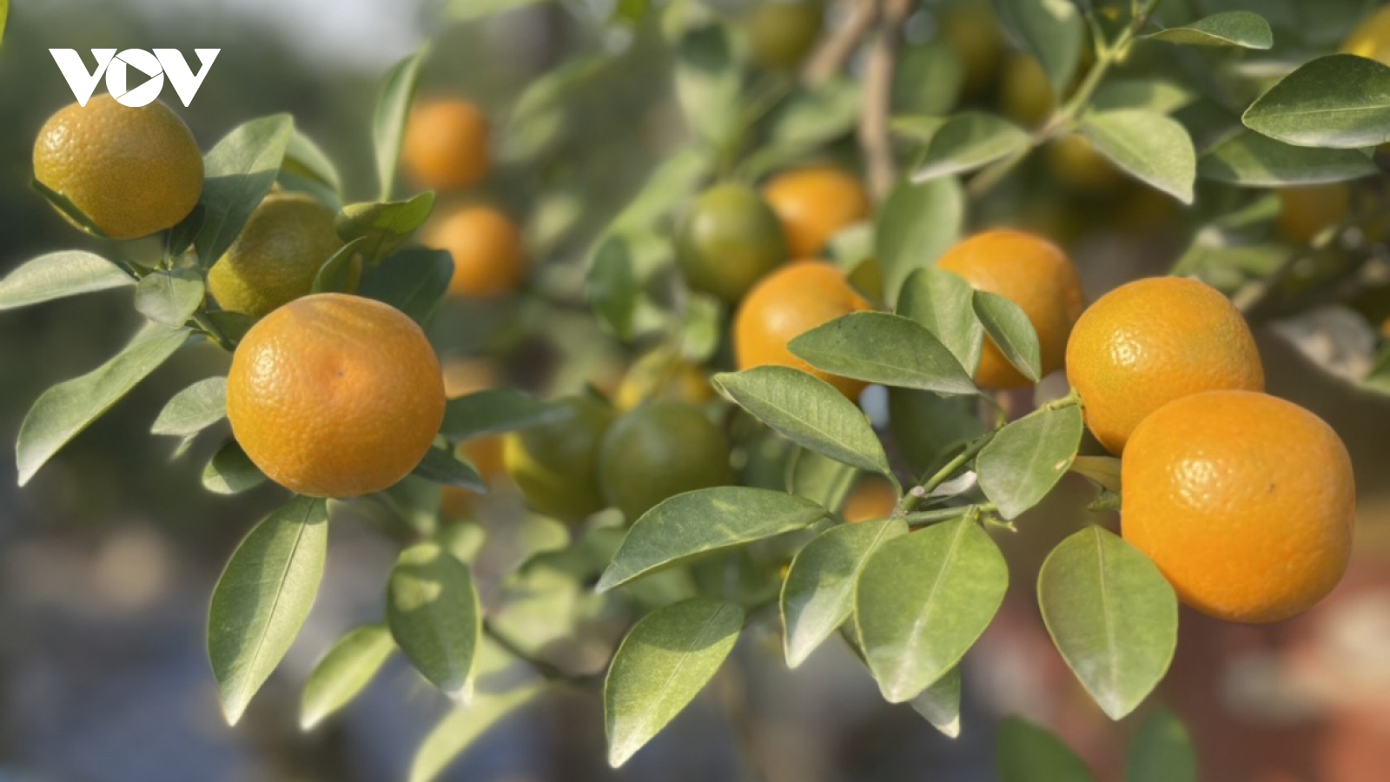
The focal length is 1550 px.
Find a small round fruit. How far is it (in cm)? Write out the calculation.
Position in the image: (1241, 502)
Opposite edges: (1146, 422), (1334, 583)
Apparent span = sqrt((1334 - 1146)**2 + (583 - 422)**2) = 248 px
Actual span ~ 4.2 cm
Distance from the camera = focal length * actual span / apparent span = 1550 * 4.2 / 248 = 26.2 cm
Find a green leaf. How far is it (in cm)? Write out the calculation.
Position in the image: (266, 600)
Opposite edges: (227, 722), (307, 497)
Apparent span = sqrt((307 - 227)**2 + (722 - 497)**2) = 239 px
Actual span ~ 4.5 cm
Distance from the camera = focal length * actual span / apparent span = 1550 * 4.5 / 239 = 29.2 cm
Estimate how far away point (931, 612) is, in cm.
25.5
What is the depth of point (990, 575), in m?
0.260
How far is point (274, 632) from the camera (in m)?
0.284
